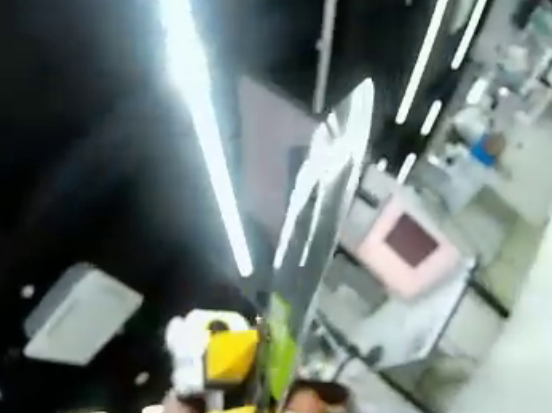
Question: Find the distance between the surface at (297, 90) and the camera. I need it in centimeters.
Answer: I'd say 353.7 centimeters.

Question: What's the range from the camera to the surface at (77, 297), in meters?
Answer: Approximately 2.157 meters.

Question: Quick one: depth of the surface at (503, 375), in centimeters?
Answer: It's about 41.8 centimeters away.

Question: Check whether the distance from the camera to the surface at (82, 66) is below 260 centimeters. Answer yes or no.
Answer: yes

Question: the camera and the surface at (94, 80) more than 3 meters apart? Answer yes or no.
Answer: no

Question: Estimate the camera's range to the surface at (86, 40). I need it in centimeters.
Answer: The camera is 160.4 centimeters from the surface at (86, 40).

